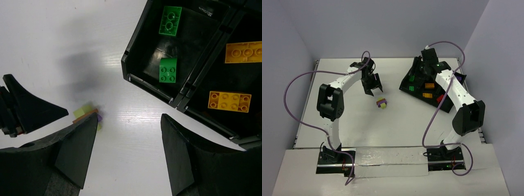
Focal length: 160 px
In the left-right direction, the black tray at (190,45) is displaced from the claw by 10.8 cm to the right.
The remaining forward travel before the fingers are even with the black tray at (190,45) is 18.4 cm.
